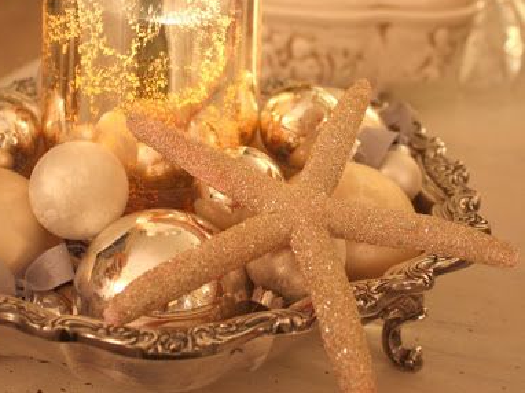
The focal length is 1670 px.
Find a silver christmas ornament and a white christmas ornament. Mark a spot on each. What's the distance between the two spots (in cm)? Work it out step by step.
Silver christmas ornament: pixel (146, 254), depth ≈ 71.4 cm
White christmas ornament: pixel (79, 190), depth ≈ 75.1 cm
Offset across the image ≈ 4.0 cm
Depth offset = 75.1 - 71.4 = 3.7 cm
Distance = √(offset across the image² + depth offset²) = √(4.0² + 3.7²) = 5.4 cm
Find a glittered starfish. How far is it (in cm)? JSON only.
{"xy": [298, 231], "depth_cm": 71.7}
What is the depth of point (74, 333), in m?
0.67
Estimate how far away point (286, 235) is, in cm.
71.7
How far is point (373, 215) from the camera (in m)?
0.73
